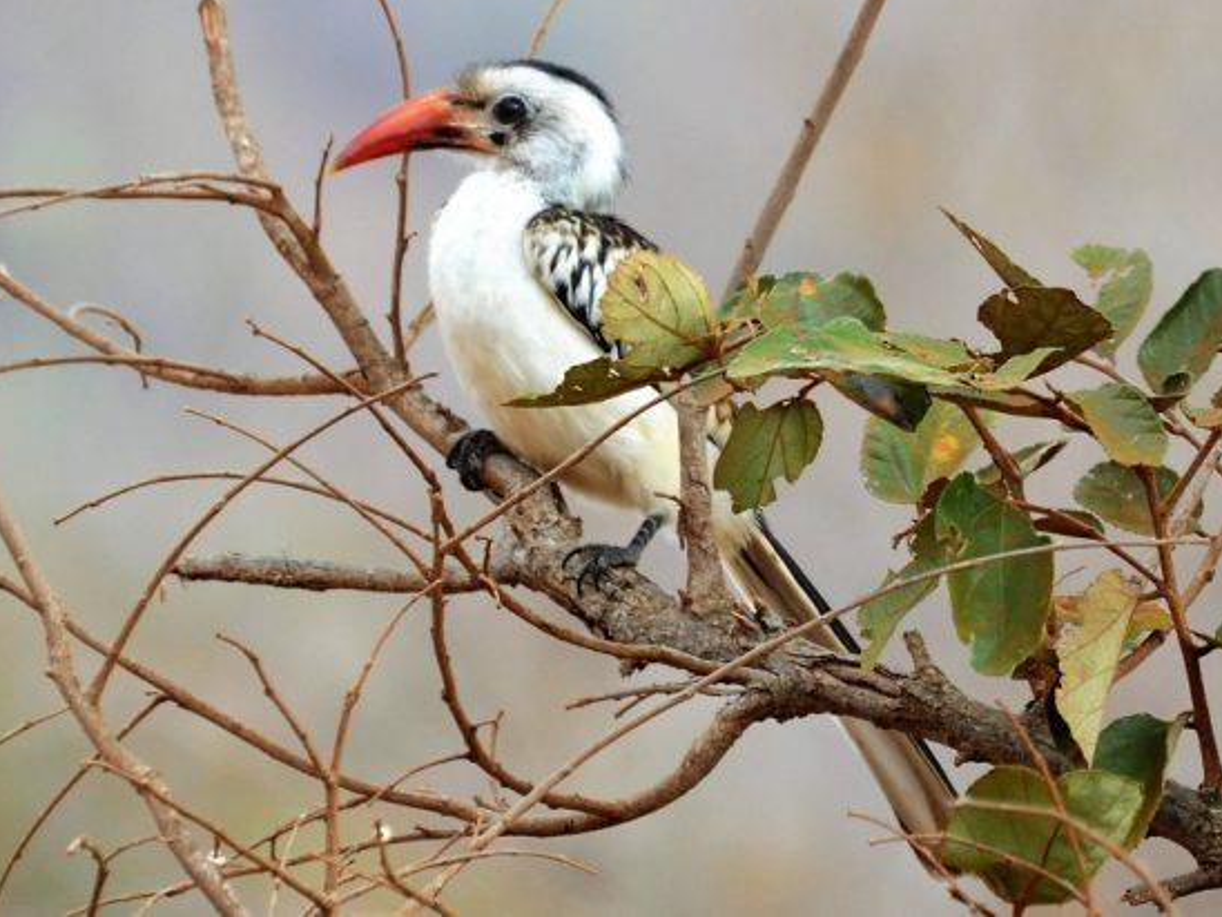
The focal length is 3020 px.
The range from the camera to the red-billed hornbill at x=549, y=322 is 1.38m.
